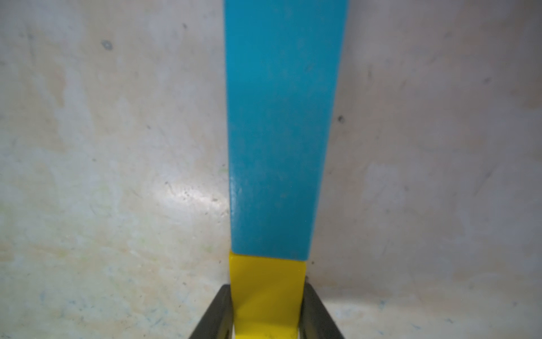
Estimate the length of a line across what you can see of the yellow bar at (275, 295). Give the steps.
Real size ≈ 3.1 cm
Endpoints: (231, 295), (302, 295)
Size in the image = 302 - 231 = 71 px
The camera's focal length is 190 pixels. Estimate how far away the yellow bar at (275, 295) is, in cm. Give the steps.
Distance = focal length · real size / size in the image = 190 · 3.1 / 71 = 8.3 cm
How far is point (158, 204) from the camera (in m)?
0.08
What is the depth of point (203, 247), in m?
0.09
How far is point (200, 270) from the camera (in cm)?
9.3
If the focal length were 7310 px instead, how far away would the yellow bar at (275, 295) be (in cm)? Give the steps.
Distance = focal length · real size / size in the image = 7310 · 3.1 / 71 = 319.2 cm
